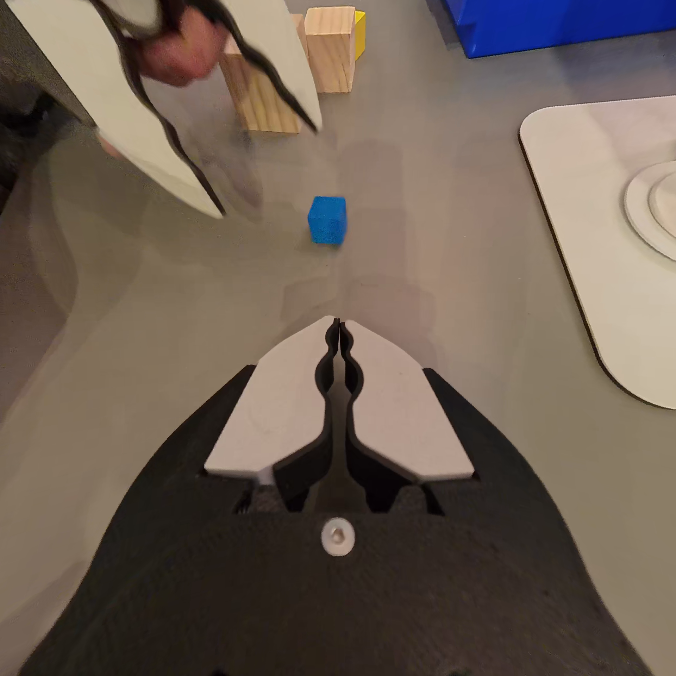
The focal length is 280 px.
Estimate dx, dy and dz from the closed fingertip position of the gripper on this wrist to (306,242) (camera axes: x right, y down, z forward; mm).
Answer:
(-22, -59, 51)

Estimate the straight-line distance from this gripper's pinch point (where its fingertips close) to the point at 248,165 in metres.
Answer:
0.169

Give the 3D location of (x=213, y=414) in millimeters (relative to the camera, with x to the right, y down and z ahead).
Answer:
(-34, 21, 78)

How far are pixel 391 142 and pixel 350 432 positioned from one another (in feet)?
0.777

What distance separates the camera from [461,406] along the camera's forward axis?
0.082 m

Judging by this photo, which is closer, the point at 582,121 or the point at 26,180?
the point at 582,121

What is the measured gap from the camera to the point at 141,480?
2.46 inches

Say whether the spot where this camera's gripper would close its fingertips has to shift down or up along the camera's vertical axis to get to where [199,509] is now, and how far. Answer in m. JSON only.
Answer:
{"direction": "down", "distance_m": 0.042}

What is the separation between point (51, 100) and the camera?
0.276 m

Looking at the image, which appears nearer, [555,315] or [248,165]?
[555,315]

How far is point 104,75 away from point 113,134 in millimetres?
20

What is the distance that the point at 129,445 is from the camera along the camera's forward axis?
15.5cm

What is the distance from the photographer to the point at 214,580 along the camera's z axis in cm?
4.5

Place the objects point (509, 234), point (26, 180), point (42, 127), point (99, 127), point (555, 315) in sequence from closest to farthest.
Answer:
1. point (99, 127)
2. point (555, 315)
3. point (509, 234)
4. point (26, 180)
5. point (42, 127)

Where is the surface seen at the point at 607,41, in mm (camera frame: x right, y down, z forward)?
(236, -260, 248)

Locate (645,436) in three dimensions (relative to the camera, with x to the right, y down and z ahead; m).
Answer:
(0.150, 0.048, 0.138)

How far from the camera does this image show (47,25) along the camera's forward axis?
10.5 centimetres

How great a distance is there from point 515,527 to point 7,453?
9.53 inches

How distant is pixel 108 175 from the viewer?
233 mm

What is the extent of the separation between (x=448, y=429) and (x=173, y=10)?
23.2cm

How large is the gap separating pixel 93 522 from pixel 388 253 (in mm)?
221

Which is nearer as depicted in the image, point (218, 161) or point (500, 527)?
point (500, 527)

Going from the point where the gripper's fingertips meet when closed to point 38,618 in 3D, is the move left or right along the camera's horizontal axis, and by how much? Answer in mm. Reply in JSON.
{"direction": "left", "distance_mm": 137}

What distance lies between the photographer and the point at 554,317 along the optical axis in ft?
0.537

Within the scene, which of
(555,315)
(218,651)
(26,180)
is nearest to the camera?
(218,651)

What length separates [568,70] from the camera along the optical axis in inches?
9.37

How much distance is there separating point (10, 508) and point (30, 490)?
1.2cm
